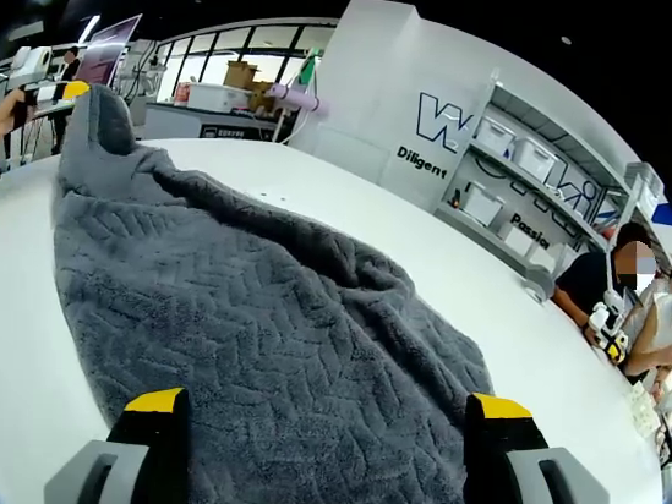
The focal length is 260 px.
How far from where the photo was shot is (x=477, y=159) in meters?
2.033

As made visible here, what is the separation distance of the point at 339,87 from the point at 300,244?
101.98 inches

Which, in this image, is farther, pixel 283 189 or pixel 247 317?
pixel 283 189

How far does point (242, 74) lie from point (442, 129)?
6.785ft

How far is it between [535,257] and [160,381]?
2205mm

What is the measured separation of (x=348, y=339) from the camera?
0.611 ft

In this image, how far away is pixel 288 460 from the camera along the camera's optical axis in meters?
0.096

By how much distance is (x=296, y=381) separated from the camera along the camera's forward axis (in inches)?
5.67

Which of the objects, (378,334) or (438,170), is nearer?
(378,334)

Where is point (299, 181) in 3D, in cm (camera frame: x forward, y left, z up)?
(57.9, 8.4, 16.4)

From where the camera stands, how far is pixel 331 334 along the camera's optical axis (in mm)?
188

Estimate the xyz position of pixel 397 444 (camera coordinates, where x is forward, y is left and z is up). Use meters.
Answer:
(0.117, -0.037, -0.112)

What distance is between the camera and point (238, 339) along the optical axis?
0.154 meters

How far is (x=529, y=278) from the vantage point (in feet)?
2.032

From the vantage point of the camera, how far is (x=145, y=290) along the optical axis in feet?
0.489

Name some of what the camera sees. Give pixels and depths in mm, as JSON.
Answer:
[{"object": "towel", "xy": [266, 326], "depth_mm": 174}]

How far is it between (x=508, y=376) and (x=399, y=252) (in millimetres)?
259

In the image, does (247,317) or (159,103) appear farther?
(159,103)
